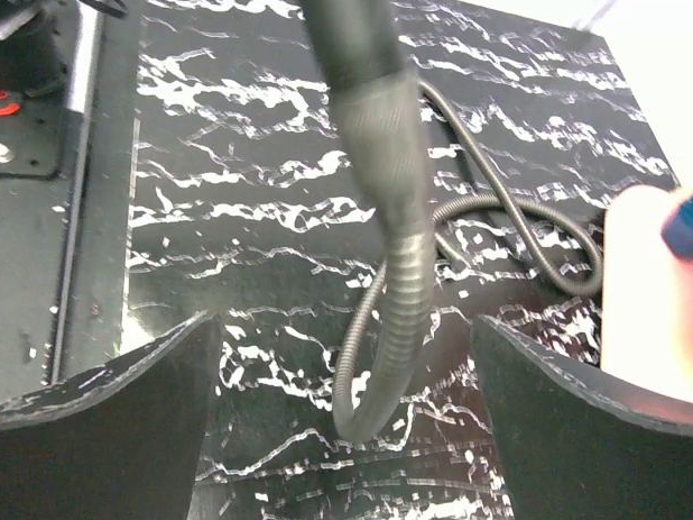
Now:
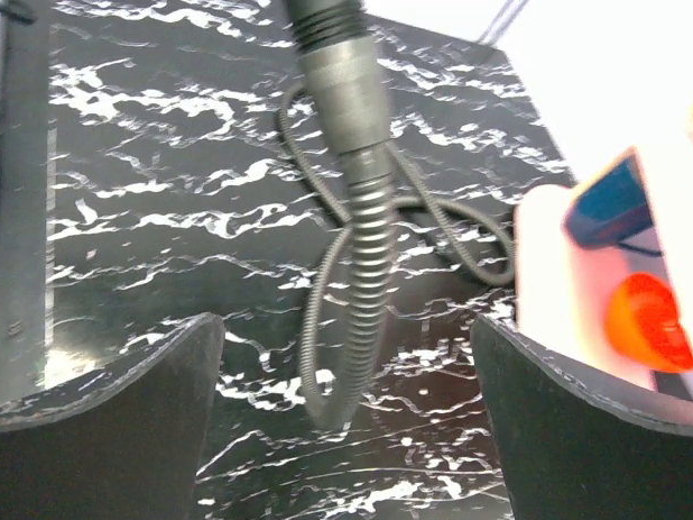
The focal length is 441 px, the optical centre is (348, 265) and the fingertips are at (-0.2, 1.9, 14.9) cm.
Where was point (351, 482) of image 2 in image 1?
[409, 494]
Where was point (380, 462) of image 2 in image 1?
[440, 476]
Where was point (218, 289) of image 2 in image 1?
[284, 283]
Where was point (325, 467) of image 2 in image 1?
[383, 476]
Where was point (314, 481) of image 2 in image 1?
[371, 489]
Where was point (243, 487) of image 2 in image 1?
[299, 487]
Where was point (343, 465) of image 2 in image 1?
[402, 476]
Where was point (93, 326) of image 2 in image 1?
[165, 312]
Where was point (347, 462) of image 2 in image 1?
[405, 472]
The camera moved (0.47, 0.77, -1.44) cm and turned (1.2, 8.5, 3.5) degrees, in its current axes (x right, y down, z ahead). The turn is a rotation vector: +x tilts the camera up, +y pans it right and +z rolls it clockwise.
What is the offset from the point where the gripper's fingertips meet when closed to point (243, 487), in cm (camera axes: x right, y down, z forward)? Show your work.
Match in image 1: (299, 487)
Lens distortion: small
With the camera's turn undone = (299, 487) rotated by (-1.2, -8.5, -3.5) degrees = (245, 509)
Parallax in y = 509 − 487 = 22 px
Pixels from centre = 509 − 265 = 244 px
Depth = (focal length × move down − pixels from centre × move ahead) / parallax = (441 × 0.77 − 244 × (-1.44)) / 22 = (339.57 − (-351.36)) / 22 = 690.93 / 22 = 31.4 cm
Right of the camera ≈ -7.6 cm
Down from the camera ≈ 16.0 cm
Offset = (right, down, depth) − fingertips = (-7.6, 16.0, 31.4) − (-0.2, 1.9, 14.9) = (-7.4, 14.1, 16.5) cm
If I closed now, would that point be between the fingertips? no
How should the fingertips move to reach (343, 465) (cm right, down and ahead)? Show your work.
Match in image 1: (402, 476)
Lens distortion: small
With the camera's turn undone = (402, 476) rotated by (-1.2, -8.5, -3.5) degrees = (350, 484)
Parallax in y = 484 − 465 = 19 px
Pixels from centre = 484 − 265 = 219 px
Depth = (focal length × move down − pixels from centre × move ahead) / parallax = (441 × 0.77 − 219 × (-1.44)) / 19 = (339.57 − (-315.36)) / 19 = 654.93 / 19 = 34.5 cm
Right of the camera ≈ -0.4 cm
Down from the camera ≈ 15.8 cm
Offset = (right, down, depth) − fingertips = (-0.4, 15.8, 34.5) − (-0.2, 1.9, 14.9) = (-0.2, 13.9, 19.6) cm
If I closed now, would that point be between the fingertips? no
